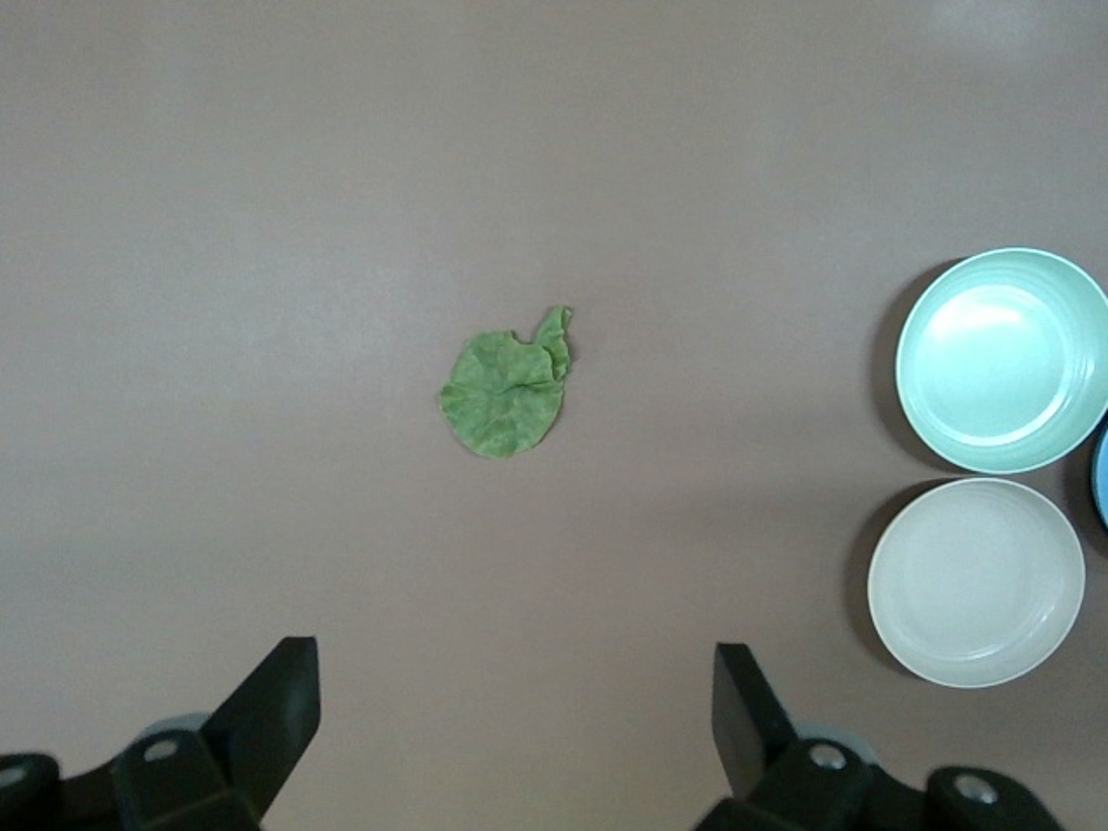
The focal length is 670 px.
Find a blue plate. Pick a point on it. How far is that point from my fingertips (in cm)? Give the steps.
Where the fingertips would meet: at (517, 676), depth ≈ 16.4 cm
Blue plate: at (1001, 354), depth ≈ 60.1 cm
Forward = object depth − fingertip depth = 60.1 − 16.4 = 43.7 cm
Right of the fingertips ≈ 41.0 cm
Down from the fingertips ≈ -12.5 cm
Straight-line distance = √(forward² + right² + down²) = √(43.7² + 41.0² + (-12.5)²) = 61.2 cm
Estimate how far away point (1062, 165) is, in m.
0.592
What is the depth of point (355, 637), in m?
0.634
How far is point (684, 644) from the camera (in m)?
0.635
